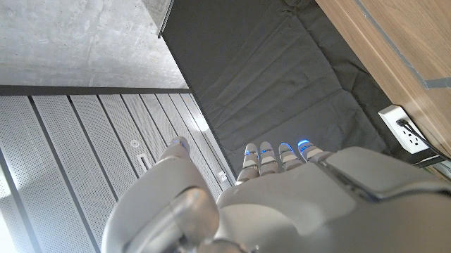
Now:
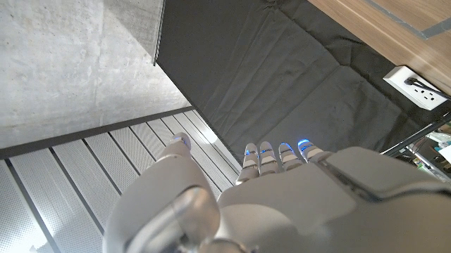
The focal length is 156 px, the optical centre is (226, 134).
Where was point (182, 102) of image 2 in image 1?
[180, 83]
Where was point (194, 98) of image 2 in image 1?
[193, 82]
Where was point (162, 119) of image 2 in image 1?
[156, 95]
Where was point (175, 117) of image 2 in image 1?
[170, 96]
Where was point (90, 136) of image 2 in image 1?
[76, 95]
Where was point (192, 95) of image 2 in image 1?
[191, 80]
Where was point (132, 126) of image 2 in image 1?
[123, 95]
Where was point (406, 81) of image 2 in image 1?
[398, 122]
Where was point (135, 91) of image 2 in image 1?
[133, 60]
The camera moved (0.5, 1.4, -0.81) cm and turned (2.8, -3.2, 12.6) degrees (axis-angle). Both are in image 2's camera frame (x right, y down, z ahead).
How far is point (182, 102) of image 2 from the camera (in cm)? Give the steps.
Match in image 1: (180, 83)
Lens distortion: small
Corrected for the turn = (180, 83) rotated by (-2.8, 3.2, -12.6) degrees = (181, 102)
Disparity in x = 181 - 182 = -1 px, too small to triangulate
Depth by eye ≈ 232.5 cm
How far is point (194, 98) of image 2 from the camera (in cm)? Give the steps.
Match in image 1: (193, 82)
Lens distortion: small
Corrected for the turn = (193, 82) rotated by (-2.8, 3.2, -12.6) degrees = (193, 98)
Disparity in x = 193 - 194 = -1 px, too small to triangulate
Depth by eye ≈ 123.6 cm
